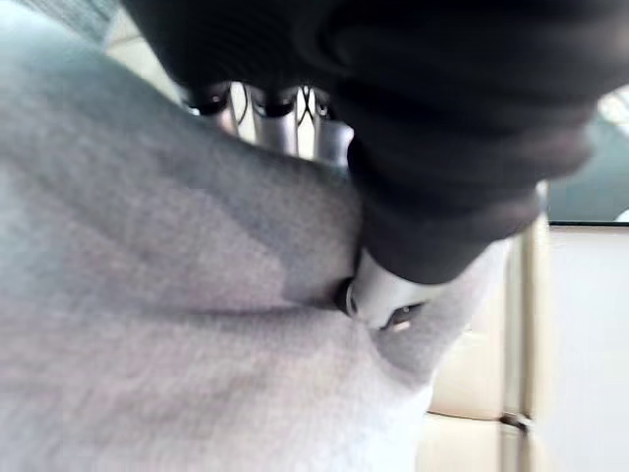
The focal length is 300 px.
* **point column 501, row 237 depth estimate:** 2.7 inches
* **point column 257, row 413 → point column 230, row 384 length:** 0.5 inches
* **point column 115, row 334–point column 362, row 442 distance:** 3.6 inches
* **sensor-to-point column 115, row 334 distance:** 3.4 inches
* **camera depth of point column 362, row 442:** 4.3 inches
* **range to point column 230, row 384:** 3.6 inches
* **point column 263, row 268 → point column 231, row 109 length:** 2.1 inches
